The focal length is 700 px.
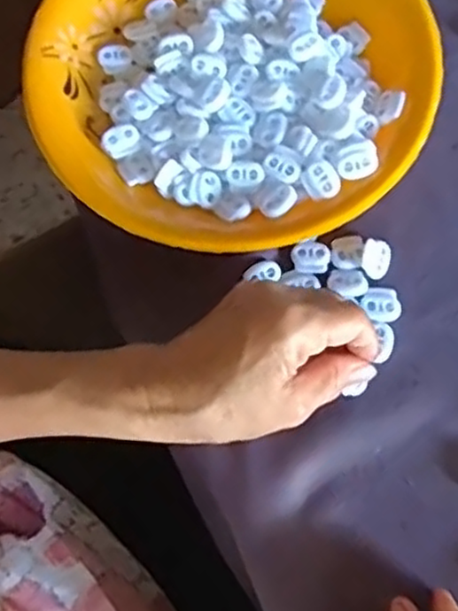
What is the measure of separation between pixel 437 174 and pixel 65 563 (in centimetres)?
30.5

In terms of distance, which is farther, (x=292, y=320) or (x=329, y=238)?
(x=329, y=238)

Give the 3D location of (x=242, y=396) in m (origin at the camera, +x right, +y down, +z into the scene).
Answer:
(0.006, 0.040, 0.324)

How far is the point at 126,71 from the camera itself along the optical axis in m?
0.438

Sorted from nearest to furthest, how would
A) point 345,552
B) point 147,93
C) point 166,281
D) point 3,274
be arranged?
point 345,552
point 147,93
point 166,281
point 3,274

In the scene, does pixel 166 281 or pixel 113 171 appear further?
pixel 166 281

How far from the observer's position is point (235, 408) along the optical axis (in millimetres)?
326

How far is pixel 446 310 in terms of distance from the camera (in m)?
0.403

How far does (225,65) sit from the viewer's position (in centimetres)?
41.4

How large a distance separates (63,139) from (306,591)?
0.910 ft

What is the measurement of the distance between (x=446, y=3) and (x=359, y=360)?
0.257 metres

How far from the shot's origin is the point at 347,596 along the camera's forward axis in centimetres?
37.2

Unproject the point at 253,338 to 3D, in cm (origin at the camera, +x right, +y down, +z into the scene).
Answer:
(1.1, 1.5, 32.5)

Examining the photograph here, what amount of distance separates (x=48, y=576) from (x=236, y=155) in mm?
243

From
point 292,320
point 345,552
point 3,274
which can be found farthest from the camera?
point 3,274

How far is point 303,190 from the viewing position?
0.394 meters

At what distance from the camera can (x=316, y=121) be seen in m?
0.402

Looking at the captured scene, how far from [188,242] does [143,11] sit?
0.179m

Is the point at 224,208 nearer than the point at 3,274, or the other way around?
the point at 224,208

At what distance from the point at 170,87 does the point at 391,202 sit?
0.497 feet

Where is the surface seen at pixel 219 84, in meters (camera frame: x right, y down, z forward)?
(-0.006, -0.133, 0.409)

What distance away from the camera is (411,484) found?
38.3 centimetres

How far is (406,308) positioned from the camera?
15.85 inches
